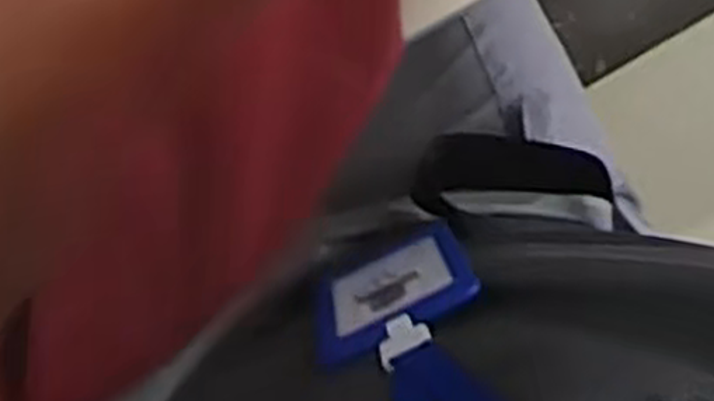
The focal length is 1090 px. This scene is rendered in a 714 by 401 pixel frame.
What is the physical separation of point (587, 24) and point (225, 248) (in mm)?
904

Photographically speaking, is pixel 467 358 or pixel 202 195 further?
pixel 202 195

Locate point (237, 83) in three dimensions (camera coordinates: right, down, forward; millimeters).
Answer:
(-47, -46, 429)

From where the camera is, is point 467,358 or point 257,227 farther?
point 257,227

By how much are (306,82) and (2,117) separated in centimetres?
23.9

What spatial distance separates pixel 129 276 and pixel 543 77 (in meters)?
0.32

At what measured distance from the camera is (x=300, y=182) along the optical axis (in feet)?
1.61

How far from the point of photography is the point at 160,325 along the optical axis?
0.49m

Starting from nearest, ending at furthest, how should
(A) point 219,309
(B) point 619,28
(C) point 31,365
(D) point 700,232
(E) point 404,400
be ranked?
(E) point 404,400 → (C) point 31,365 → (A) point 219,309 → (D) point 700,232 → (B) point 619,28

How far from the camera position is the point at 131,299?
47.8 cm

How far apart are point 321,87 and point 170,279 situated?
11.0 centimetres

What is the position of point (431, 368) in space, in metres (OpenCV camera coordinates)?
(0.025, 0.057, 0.372)

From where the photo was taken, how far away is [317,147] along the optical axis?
47.6cm

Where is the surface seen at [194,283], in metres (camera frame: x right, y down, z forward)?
(-0.072, 0.037, 0.490)

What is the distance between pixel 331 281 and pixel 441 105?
0.21 metres

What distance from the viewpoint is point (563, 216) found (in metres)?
0.64

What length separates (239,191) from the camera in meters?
0.47

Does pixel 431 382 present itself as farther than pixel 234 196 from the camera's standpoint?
No

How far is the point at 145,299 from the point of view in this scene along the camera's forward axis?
0.48 meters

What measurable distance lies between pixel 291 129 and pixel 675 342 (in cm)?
18.3

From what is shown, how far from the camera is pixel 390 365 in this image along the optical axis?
1.270 feet

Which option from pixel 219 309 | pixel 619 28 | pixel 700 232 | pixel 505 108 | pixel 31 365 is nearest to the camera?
pixel 31 365

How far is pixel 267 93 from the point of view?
0.44 metres
